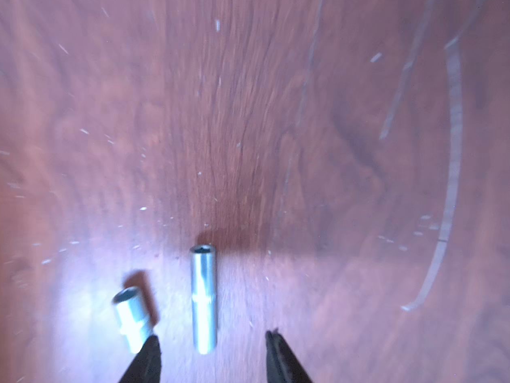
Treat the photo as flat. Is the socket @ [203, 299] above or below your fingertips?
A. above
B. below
A
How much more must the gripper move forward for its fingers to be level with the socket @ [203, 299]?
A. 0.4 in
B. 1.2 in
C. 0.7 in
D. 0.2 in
B
